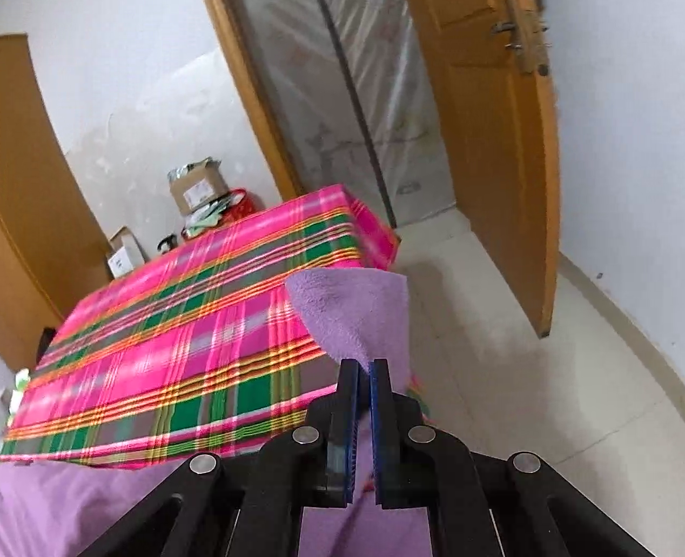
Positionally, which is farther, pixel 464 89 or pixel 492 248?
pixel 492 248

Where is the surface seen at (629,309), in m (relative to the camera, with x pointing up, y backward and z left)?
(-0.098, -0.777, -0.920)

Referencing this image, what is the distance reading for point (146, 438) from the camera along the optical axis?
26.3cm

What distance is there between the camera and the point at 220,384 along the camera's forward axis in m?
0.29

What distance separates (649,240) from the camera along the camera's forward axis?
0.62m

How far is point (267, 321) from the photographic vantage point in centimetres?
34.5

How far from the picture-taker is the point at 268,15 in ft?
3.85

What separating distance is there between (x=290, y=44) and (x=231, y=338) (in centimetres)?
149.4

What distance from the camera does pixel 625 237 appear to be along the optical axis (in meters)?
0.72

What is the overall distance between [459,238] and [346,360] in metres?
1.61

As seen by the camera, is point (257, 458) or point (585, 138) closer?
point (257, 458)

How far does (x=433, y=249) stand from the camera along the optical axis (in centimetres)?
159.8

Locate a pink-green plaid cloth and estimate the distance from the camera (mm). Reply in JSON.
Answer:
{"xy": [196, 343], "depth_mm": 361}

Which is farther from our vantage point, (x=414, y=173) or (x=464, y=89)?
(x=414, y=173)

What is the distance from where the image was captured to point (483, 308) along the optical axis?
1.19 metres

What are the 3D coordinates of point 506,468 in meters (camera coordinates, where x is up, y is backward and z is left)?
(-0.046, -0.063, -0.039)

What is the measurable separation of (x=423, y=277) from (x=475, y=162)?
553 millimetres

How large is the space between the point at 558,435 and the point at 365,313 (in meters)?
0.92
